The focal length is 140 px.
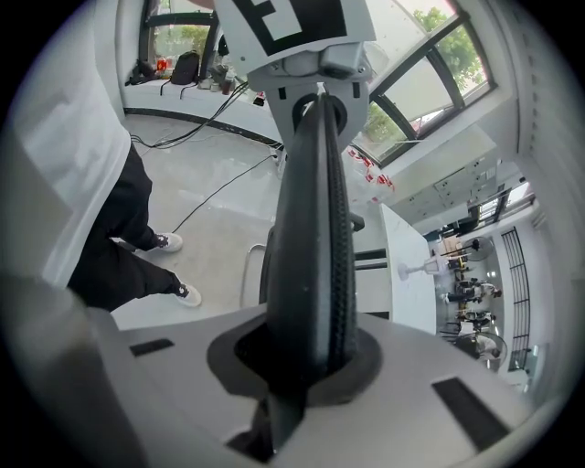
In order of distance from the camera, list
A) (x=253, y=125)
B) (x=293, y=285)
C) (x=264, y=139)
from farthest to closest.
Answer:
(x=264, y=139) → (x=253, y=125) → (x=293, y=285)

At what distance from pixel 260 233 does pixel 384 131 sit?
6.751ft

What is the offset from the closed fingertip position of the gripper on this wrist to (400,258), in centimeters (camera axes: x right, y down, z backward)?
(46.8, 6.3, -41.8)

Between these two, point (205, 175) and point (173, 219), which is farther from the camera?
point (205, 175)

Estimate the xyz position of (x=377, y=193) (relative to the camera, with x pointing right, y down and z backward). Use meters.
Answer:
(1.020, -0.492, -1.565)

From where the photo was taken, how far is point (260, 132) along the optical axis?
4.208ft

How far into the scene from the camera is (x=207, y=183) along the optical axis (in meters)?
0.986

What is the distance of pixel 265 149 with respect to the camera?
140.2 centimetres

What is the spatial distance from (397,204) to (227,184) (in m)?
1.997

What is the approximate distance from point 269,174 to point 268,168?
0.075 metres

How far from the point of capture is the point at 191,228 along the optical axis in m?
0.833

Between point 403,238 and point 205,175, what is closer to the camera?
point 403,238

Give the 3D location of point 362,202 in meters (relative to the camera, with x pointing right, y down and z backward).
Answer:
(0.823, -0.375, -1.625)

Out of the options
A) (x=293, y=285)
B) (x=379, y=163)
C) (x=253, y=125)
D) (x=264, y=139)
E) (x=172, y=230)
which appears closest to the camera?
(x=293, y=285)

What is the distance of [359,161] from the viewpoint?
1318 millimetres

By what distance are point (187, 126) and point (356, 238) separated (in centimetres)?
231.9

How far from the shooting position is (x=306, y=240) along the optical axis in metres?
0.074

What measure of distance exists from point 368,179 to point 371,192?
0.722 feet

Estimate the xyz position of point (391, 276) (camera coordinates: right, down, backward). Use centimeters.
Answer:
(36.0, 16.9, -45.3)

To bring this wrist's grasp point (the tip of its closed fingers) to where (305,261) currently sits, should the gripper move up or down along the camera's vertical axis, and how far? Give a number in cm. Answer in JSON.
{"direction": "up", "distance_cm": 3.7}

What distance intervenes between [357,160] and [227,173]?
4.299 feet

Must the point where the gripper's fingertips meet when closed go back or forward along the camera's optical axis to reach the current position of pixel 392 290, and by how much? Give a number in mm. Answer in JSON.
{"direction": "forward", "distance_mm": 323}

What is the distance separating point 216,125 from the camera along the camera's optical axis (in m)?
1.167

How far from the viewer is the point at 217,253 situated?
86.8cm

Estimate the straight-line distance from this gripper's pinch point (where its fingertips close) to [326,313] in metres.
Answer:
0.043

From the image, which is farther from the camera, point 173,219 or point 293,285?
point 173,219

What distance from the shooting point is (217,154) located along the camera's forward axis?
1110mm
